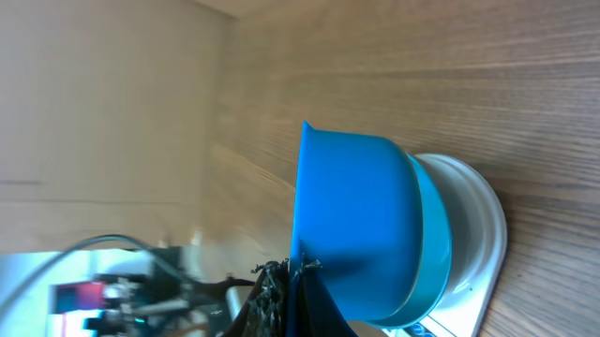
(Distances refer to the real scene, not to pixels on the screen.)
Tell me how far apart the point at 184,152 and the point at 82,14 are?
434 millimetres

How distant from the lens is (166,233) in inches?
40.39

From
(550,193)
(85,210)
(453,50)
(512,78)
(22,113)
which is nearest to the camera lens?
(550,193)

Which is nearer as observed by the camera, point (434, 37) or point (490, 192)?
point (490, 192)

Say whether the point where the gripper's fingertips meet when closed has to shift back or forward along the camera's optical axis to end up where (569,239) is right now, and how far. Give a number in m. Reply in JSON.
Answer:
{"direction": "forward", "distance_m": 0.146}

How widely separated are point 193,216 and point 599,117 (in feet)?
3.382

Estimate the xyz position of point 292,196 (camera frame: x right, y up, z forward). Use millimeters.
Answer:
(-10, -55, 579)

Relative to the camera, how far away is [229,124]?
871 millimetres

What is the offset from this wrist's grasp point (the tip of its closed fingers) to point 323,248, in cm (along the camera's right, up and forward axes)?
(0.9, 0.8, 0.5)

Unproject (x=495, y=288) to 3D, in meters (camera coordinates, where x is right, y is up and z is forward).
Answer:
(0.185, -0.114, 0.282)

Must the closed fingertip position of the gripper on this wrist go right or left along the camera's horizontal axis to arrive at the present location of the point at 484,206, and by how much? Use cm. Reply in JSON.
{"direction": "right", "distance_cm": 16.6}

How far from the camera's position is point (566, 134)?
0.248 m

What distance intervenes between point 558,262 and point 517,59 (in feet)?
0.600

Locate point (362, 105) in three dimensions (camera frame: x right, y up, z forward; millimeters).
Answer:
(95, 90, 444)

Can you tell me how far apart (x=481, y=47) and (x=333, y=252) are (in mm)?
314

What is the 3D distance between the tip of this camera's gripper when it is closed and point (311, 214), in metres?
0.021

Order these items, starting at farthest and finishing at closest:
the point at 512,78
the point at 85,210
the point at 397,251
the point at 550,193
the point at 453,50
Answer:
the point at 85,210 → the point at 453,50 → the point at 512,78 → the point at 550,193 → the point at 397,251

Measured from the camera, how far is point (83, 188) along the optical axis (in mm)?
870

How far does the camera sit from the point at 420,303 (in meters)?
0.230

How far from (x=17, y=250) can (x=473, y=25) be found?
117.7 cm

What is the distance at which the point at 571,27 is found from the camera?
0.251 meters

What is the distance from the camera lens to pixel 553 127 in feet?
0.838

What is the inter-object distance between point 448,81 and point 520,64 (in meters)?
0.069

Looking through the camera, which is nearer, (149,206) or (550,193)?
(550,193)

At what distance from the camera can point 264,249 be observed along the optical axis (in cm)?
64.9

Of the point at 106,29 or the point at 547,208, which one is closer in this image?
the point at 547,208

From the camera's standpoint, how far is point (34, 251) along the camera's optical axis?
0.869m
